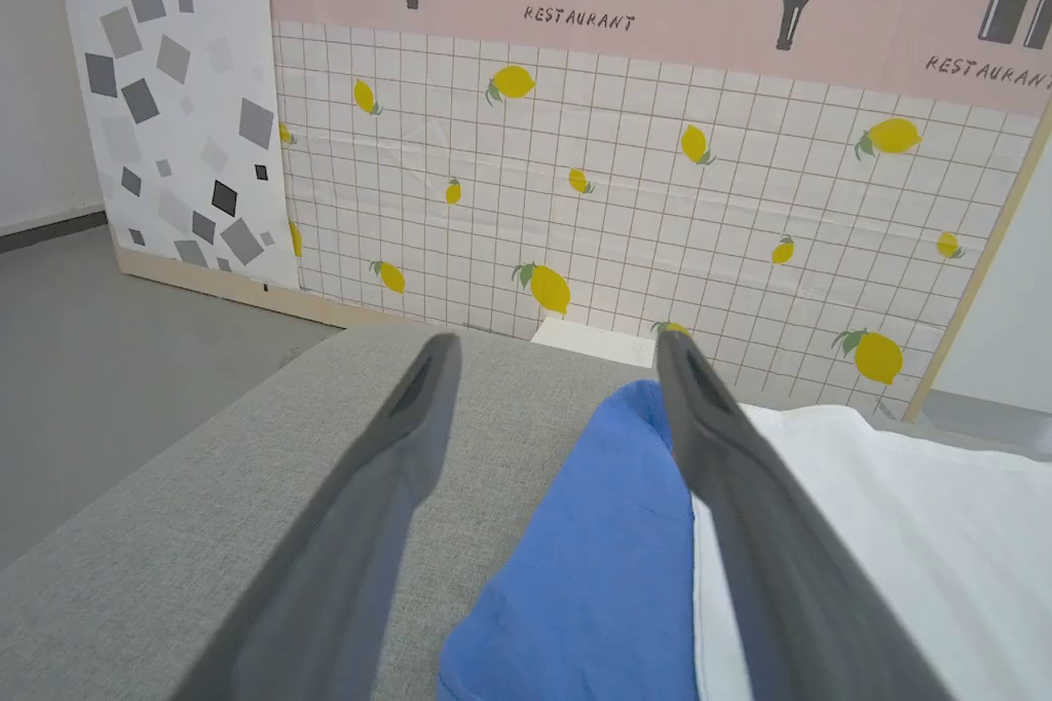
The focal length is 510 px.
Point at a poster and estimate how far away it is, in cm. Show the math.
Position in the image: (643, 147)
Edges: (287, 189), (1010, 189)
Size in the image = 1010 − 287 = 723 px
Actual size ≈ 129.1 cm
Depth = focal length × actual size / size in the image = 510 × 129.1 / 723 = 91.1 cm
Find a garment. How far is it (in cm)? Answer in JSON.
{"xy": [574, 632], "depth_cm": 22.2}
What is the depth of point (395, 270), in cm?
109.0
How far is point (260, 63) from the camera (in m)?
0.97
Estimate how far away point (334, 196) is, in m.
1.05
